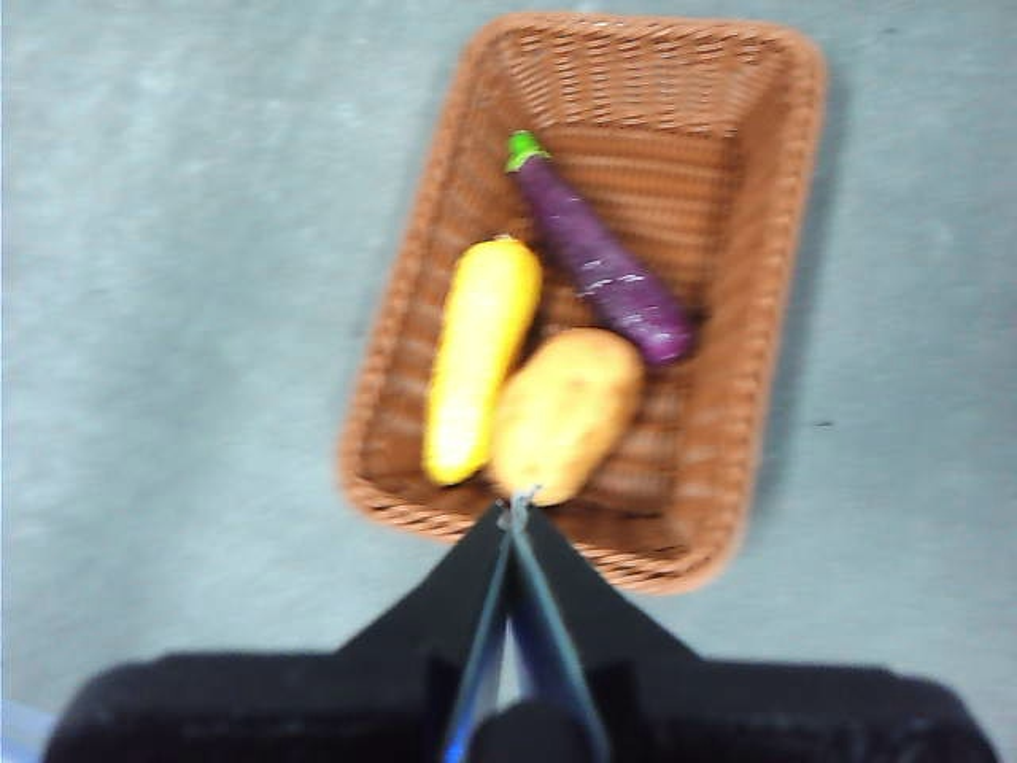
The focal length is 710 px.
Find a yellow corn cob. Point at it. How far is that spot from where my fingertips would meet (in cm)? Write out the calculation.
Where the fingertips would meet: pixel (520, 517), depth ~ 13.4 cm
Yellow corn cob: pixel (480, 355), depth ~ 36.2 cm
Forward = object depth - fingertip depth = 36.2 - 13.4 = 22.8 cm
Right of the fingertips ~ -2.0 cm
Down from the fingertips ~ -3.8 cm
Distance = sqrt(forward**2 + right**2 + down**2) = sqrt(22.8**2 + (-2.0)**2 + (-3.8)**2) = 23.2 cm
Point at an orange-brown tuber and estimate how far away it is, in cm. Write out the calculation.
Location: (568, 410)
Edge pixels: (499, 490), (622, 338)
Span in pixels = sqrt((622 - 499)**2 + (490 - 338)**2) = 196 px
Actual span ~ 9.4 cm
Depth = focal length * actual span / span in pixels = 710 * 9.4 / 196 = 34.1 cm
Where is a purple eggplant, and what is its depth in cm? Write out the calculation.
Location: (603, 256)
Edge pixels: (566, 273), (612, 232)
Span in pixels = sqrt((612 - 566)**2 + (273 - 232)**2) = 62 px
Actual span ~ 3.2 cm
Depth = focal length * actual span / span in pixels = 710 * 3.2 / 62 = 36.6 cm
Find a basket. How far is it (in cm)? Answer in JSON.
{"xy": [747, 209], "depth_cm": 38.4}
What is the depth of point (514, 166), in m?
0.41
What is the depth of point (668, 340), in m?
0.35
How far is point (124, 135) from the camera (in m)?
0.50
